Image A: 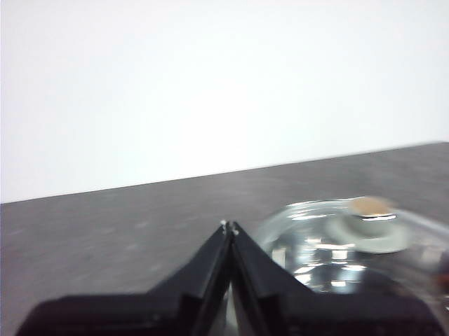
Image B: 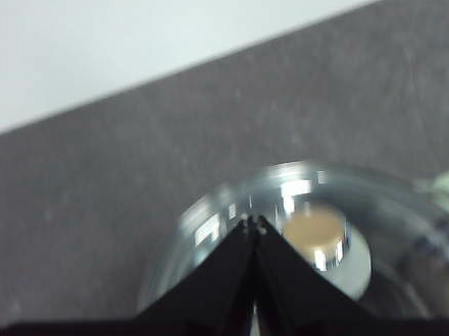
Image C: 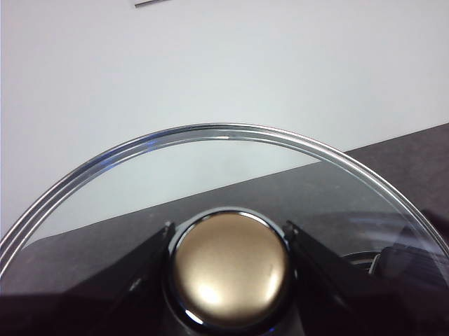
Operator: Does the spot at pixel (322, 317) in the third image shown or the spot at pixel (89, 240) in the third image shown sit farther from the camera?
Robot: My answer is the spot at pixel (89, 240) in the third image shown.
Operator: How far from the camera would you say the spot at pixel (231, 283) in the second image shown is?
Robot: I'd estimate 9.3 cm.
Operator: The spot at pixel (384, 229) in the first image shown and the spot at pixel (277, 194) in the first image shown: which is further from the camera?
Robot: The spot at pixel (277, 194) in the first image shown, by depth.
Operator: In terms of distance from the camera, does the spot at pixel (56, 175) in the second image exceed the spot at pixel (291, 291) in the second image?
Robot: Yes.
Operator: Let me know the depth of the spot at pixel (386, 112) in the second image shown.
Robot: About 66.7 cm from the camera.
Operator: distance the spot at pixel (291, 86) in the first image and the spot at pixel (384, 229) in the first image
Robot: The distance is about 60.3 cm.
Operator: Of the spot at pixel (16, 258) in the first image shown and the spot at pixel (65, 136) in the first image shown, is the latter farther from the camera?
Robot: Yes.
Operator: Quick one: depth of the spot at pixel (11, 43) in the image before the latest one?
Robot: 67.3 cm, roughly.
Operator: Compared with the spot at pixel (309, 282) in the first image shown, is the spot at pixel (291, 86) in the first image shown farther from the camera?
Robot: Yes.
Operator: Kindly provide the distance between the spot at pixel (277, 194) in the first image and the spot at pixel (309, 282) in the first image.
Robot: roughly 35.2 cm
